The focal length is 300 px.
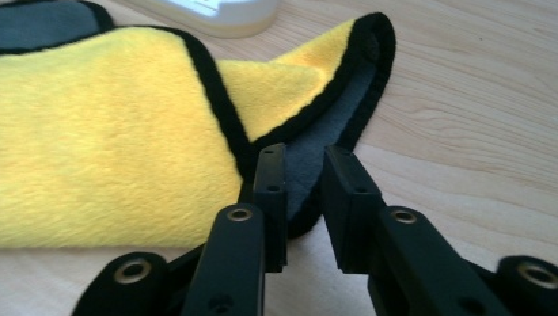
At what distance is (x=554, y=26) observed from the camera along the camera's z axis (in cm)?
22.9

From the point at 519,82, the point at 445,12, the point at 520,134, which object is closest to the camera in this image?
the point at 520,134

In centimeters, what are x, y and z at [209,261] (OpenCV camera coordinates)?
(-1.3, 1.9, 5.5)

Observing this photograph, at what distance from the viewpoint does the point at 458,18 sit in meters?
0.228

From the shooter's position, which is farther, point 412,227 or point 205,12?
point 205,12

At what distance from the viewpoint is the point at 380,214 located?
6.9cm

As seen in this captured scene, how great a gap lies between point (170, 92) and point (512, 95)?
0.202m

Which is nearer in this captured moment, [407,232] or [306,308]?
[407,232]

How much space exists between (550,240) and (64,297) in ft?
0.670

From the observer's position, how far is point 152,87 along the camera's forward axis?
13.9cm

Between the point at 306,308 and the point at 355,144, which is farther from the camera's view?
the point at 355,144

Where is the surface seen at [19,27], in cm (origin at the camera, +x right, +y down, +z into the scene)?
(-15.9, -8.0, 18.1)

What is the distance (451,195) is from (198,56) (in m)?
0.142

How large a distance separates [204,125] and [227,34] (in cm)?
9.1

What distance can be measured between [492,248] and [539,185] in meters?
0.051

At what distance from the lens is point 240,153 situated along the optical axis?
12.0 cm

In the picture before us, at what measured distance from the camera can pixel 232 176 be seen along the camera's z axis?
0.374 ft

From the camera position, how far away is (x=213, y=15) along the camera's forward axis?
185mm

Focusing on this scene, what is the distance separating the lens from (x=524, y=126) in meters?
0.169

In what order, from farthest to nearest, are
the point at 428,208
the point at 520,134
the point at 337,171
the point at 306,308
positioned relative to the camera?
the point at 520,134 → the point at 428,208 → the point at 306,308 → the point at 337,171

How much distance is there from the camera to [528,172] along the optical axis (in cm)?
15.2

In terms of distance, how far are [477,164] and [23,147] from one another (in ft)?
0.690

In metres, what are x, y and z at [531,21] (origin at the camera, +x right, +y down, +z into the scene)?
(0.200, -0.109, 0.232)
